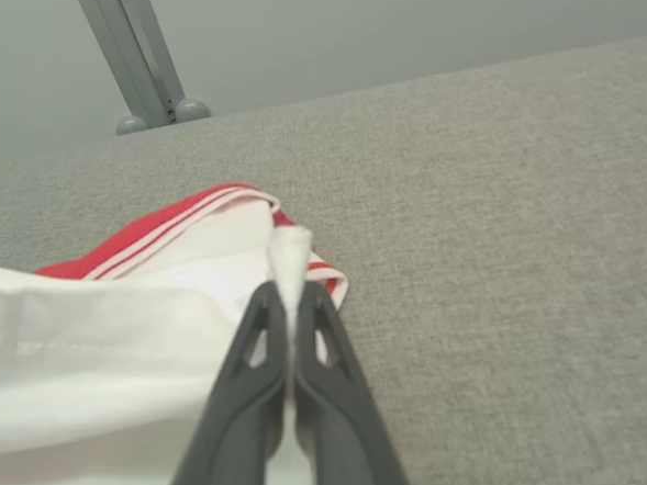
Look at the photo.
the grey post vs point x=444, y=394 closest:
point x=444, y=394
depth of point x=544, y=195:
19.6 cm
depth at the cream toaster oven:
not found
